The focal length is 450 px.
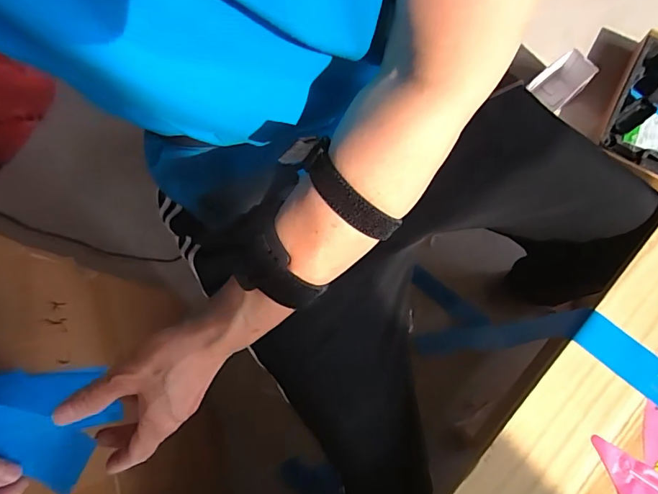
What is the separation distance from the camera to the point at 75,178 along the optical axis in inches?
44.41

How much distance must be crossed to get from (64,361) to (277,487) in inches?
21.03

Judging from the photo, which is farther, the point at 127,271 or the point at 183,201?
the point at 127,271

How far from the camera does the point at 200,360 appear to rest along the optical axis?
295 millimetres

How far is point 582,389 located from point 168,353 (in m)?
0.382

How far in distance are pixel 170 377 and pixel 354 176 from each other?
6.85 inches

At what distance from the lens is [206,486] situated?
89.4 centimetres

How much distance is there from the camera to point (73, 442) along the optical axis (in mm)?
345

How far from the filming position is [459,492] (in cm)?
42.0

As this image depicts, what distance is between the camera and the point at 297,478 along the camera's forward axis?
0.903m

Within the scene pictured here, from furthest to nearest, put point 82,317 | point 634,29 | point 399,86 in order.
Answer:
point 634,29, point 82,317, point 399,86

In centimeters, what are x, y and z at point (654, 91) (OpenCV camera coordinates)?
(77.4, -37.0, 98.9)

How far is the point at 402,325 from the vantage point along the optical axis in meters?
0.507

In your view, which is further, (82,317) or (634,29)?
(634,29)

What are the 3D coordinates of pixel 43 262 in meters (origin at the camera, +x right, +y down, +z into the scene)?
(-0.332, 0.017, 0.563)

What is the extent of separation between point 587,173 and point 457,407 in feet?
2.189

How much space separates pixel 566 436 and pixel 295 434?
0.625 meters

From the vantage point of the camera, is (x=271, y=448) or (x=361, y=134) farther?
(x=271, y=448)

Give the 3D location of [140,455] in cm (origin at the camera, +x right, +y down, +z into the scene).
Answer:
(-13.0, 14.6, 33.4)

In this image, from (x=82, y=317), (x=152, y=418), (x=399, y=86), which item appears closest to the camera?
(x=399, y=86)

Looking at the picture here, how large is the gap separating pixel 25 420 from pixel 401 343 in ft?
1.101

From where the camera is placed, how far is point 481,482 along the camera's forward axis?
0.421 m

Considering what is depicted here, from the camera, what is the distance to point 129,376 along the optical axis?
0.984 feet
